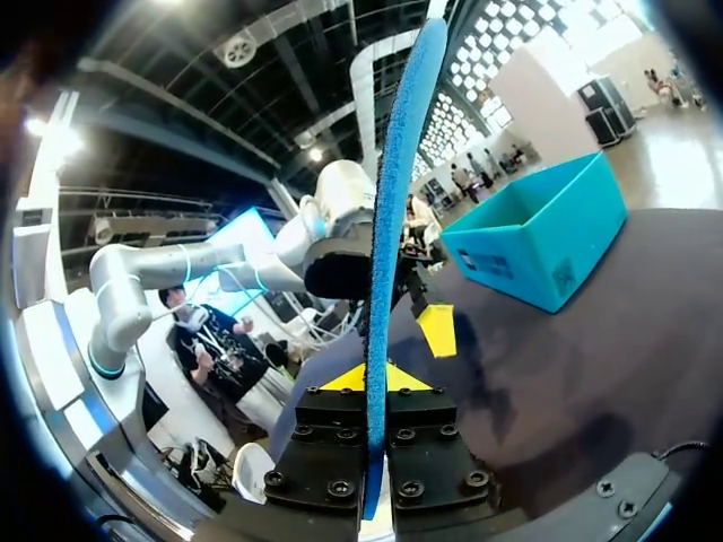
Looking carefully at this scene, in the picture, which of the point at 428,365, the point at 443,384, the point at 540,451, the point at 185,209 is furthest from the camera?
the point at 185,209

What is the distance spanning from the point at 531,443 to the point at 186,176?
625.2cm

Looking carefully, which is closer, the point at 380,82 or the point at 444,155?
the point at 380,82

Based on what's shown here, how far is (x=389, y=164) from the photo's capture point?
54 mm

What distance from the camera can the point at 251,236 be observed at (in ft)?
5.609

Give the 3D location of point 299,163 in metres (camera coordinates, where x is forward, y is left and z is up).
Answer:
(6.325, 2.342, 3.456)

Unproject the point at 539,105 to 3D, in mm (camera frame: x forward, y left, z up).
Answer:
(3262, -3562, 3792)

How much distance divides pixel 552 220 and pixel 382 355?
1.010ft

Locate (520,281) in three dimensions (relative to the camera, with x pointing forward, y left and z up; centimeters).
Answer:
(32.7, -22.4, -0.6)

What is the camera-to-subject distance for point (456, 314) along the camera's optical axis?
48.0cm

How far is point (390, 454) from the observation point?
0.058 metres

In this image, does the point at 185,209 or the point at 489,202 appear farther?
the point at 185,209

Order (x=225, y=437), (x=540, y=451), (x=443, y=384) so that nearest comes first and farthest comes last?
(x=540, y=451) < (x=443, y=384) < (x=225, y=437)

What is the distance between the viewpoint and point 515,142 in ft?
15.950

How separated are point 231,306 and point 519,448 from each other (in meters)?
1.995

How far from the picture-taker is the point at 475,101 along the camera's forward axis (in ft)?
16.138

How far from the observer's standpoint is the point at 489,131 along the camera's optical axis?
5.294 meters

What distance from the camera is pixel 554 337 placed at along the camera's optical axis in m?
0.241

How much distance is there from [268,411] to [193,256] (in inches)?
52.18

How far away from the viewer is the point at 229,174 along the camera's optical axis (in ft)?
15.711

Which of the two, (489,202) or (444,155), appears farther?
(444,155)

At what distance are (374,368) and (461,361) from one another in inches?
12.49

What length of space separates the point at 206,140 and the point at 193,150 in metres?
0.539
